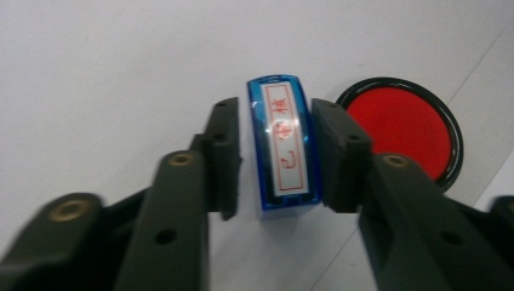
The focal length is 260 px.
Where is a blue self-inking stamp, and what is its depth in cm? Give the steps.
Position in the image: (287, 171)
Edges: (255, 148), (314, 141)
Size in pixels = sqrt((314 - 255)^2 + (148 - 141)^2) = 59 px
Physical size: about 2.2 cm
Depth = focal length * physical size / size in pixels = 260 * 2.2 / 59 = 9.7 cm
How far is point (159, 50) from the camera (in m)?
0.160
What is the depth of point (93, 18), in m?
0.167
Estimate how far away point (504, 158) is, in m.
0.142
